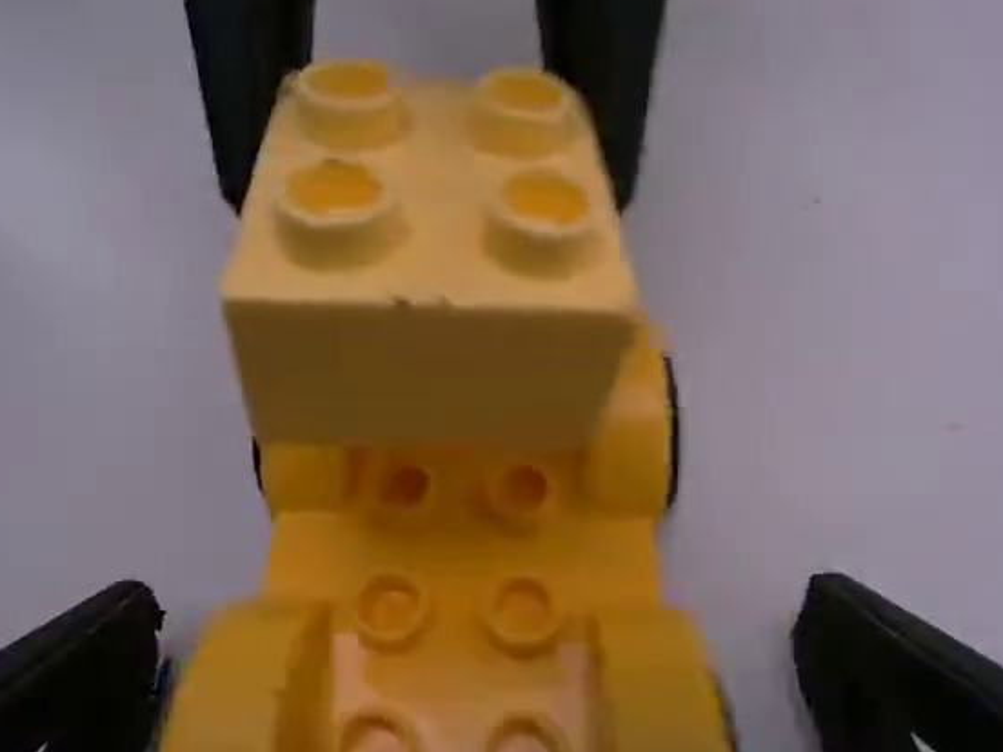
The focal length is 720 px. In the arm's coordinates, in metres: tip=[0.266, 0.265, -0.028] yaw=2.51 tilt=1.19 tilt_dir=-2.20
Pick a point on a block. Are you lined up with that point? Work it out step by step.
Block: pixel (427, 358)
Spot straight below the gripper: (481, 618)
Error right in the image: about -0.003 m
Error up in the image: about 0.001 m
Image right, in the arm's axes = (cos(yaw), sin(yaw)) = (cos(2.51), sin(2.51)) = (-0.807, 0.590)
Image up, in the arm's axes = (-sin(yaw), cos(yaw)) = (-0.590, -0.807)
Move = error right * image right + error up * image up = -0.003 * (-0.807, 0.590) + 0.001 * (-0.590, -0.807) = (0.002, -0.003) m
Target = tip + move = (0.266, 0.265) + (0.002, -0.003) = (0.268, 0.262) m
Length of the move = sqrt(0.002^2 + (-0.003)^2) = 0.004 m
Lined up (within 0.02 m)? 0.004 < 0.02, so yes
